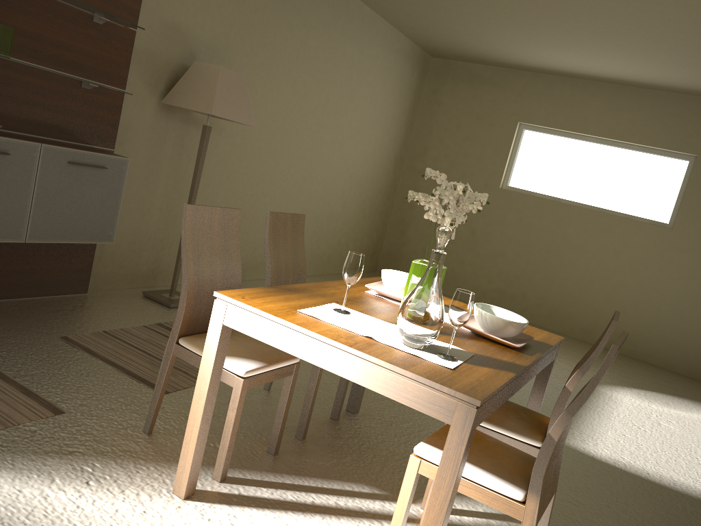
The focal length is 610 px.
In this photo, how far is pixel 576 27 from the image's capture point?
211 inches

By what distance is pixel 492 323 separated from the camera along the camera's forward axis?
2440 mm

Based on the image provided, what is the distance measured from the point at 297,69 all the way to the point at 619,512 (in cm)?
447

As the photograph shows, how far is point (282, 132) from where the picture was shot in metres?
5.79

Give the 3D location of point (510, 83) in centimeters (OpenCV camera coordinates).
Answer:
(201, -225, 762)

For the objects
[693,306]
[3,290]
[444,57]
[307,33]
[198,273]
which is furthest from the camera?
[444,57]

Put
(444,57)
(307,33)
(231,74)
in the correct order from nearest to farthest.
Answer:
(231,74), (307,33), (444,57)

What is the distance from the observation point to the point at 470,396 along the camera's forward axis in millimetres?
1709

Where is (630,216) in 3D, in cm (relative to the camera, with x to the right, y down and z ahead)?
(326, -54, 709)

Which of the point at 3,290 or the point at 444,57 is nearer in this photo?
the point at 3,290

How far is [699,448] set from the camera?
437 centimetres

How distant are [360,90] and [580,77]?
2.62m

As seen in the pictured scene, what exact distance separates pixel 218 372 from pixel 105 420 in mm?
812

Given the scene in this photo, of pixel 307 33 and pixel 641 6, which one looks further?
pixel 307 33

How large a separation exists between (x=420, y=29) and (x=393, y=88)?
2.67 feet

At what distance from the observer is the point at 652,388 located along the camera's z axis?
5800 mm

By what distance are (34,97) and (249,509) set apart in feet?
9.02

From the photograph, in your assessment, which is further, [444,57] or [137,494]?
[444,57]

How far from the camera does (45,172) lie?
11.2 feet

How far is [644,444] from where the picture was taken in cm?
414

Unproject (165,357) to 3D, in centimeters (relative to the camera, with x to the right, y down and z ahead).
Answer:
(-78, 40, 257)

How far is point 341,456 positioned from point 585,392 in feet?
4.62

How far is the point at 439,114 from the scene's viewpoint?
8076 mm
